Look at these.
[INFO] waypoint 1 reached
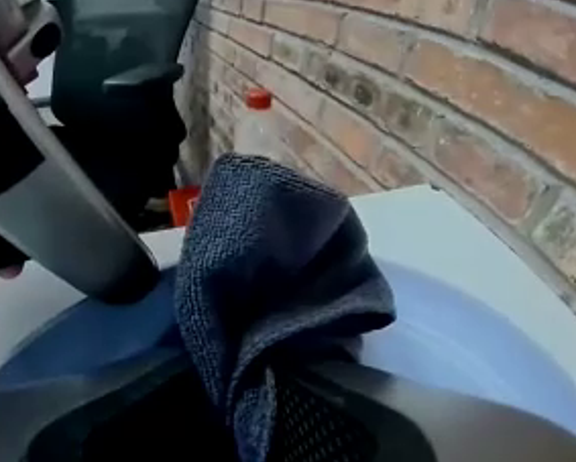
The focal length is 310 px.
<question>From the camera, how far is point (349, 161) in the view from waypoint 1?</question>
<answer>~0.398 meters.</answer>
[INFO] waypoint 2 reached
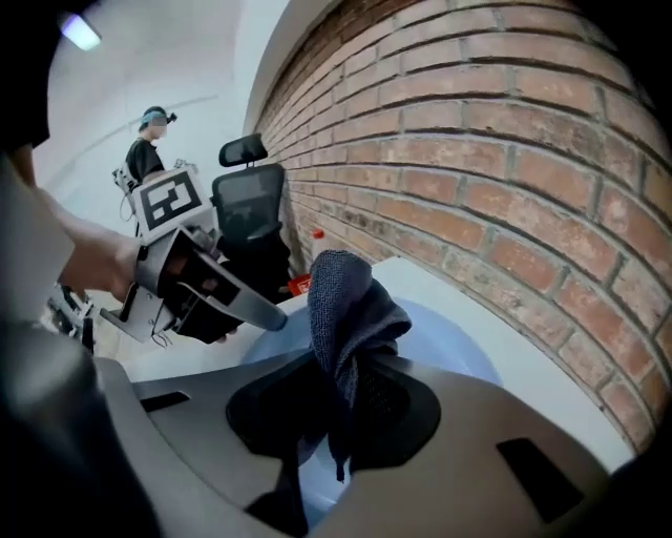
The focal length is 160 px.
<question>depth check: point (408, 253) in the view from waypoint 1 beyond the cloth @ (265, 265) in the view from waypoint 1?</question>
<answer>Yes.</answer>
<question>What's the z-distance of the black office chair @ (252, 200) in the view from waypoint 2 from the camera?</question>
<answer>~0.831 meters.</answer>
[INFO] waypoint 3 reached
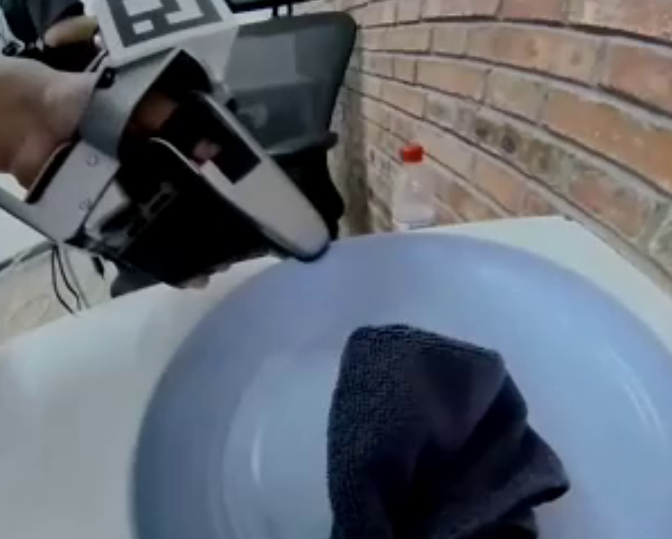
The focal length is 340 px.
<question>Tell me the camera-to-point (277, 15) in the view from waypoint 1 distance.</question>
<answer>~0.454 meters.</answer>
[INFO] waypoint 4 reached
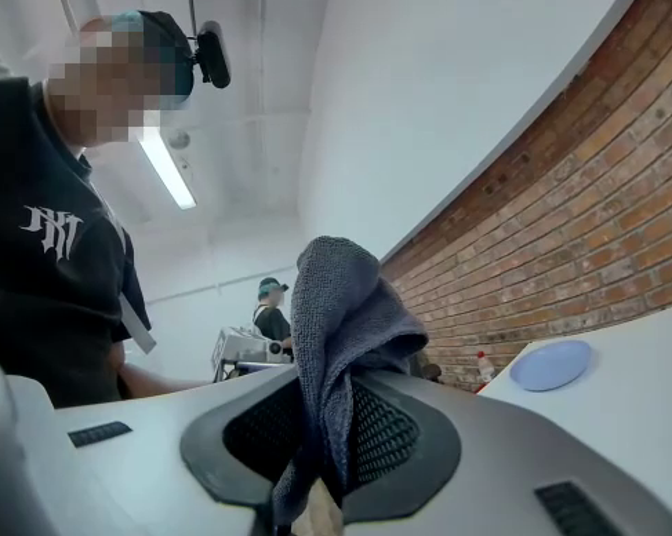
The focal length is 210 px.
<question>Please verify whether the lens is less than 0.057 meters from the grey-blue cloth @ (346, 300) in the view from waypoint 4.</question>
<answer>No.</answer>
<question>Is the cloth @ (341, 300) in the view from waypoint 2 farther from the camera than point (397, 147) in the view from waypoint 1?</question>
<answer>No.</answer>
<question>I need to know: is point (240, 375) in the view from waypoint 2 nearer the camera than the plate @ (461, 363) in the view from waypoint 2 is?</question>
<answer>Yes.</answer>
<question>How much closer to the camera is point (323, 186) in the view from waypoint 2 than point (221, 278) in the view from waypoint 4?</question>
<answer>2.051 meters.</answer>
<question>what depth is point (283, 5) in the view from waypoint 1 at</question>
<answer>~0.434 meters.</answer>
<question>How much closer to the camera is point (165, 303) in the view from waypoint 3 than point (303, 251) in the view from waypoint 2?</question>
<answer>0.712 meters.</answer>
